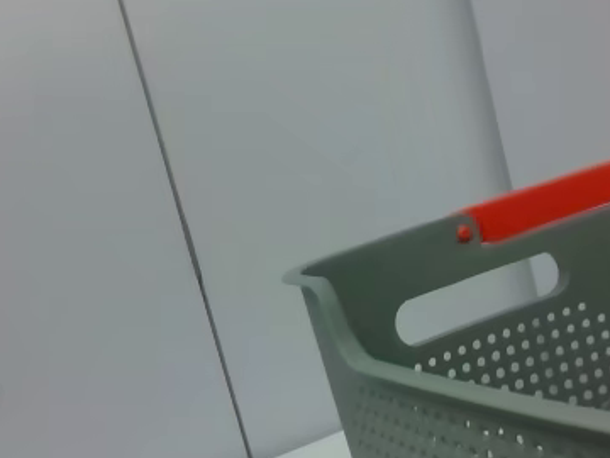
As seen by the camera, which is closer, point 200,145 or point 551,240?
point 551,240

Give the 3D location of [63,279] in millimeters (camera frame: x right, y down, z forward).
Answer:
(-196, 41, 828)

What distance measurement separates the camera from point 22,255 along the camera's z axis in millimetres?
817

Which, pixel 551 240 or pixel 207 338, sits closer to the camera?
pixel 551 240

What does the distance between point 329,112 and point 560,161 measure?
0.646ft

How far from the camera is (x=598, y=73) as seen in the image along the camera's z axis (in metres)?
0.76

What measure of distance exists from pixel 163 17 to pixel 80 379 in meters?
0.30

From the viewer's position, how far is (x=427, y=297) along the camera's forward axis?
0.94m

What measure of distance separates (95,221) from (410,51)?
1.023 ft

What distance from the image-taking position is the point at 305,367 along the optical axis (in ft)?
2.95

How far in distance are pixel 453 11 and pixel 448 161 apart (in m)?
0.13

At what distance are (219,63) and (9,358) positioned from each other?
29.6cm

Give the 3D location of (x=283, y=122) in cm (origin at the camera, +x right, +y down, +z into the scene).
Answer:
(-1.8, -9.0, 88.0)

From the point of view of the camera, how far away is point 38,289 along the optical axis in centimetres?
82.2

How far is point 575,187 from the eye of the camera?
0.61 meters

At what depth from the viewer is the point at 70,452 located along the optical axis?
2.746 ft

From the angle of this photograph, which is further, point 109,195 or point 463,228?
point 109,195

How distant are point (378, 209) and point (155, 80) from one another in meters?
0.23

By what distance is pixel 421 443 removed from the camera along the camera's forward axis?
0.43m

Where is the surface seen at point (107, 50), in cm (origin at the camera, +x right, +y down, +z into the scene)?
(-15.9, -14.3, 82.9)

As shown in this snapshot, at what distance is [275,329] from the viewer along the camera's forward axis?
2.912 feet
